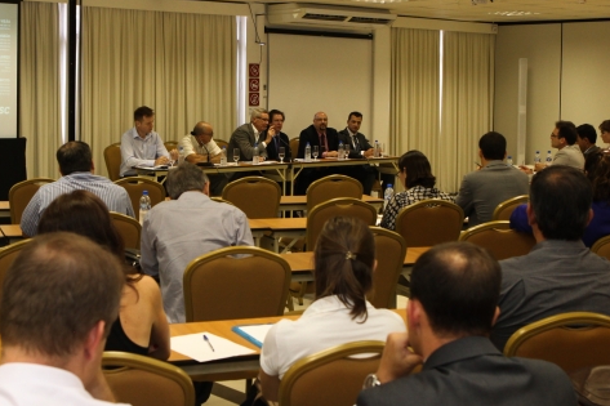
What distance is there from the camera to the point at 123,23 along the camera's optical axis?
12.9 m

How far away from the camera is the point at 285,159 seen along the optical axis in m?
11.8

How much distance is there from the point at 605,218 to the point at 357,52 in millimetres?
10340

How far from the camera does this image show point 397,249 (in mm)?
5323

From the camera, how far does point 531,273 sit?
11.0ft

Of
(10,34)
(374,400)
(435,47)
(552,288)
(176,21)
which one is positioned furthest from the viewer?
(435,47)

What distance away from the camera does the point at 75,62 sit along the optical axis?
12581mm

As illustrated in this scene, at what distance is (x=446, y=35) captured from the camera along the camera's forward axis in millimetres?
16964

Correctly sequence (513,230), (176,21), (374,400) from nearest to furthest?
(374,400) < (513,230) < (176,21)

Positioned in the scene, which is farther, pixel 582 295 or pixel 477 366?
pixel 582 295

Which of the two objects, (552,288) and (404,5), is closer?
(552,288)

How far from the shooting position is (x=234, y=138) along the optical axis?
11.5 metres

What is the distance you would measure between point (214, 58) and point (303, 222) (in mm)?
7717

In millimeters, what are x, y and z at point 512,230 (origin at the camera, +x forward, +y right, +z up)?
(5461, 1159, -150)

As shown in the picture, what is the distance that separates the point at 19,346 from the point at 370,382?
1.08 metres

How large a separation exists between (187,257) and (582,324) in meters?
2.23

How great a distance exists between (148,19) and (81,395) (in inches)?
478

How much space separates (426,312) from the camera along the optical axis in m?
2.16

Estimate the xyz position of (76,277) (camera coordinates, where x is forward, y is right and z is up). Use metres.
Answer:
(1.60, -0.38, -0.13)

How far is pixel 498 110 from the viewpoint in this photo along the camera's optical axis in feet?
58.4

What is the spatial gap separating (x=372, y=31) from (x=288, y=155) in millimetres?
4350

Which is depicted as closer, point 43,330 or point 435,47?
point 43,330

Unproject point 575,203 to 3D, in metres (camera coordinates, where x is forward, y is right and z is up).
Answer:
(3.45, 0.95, 0.00)
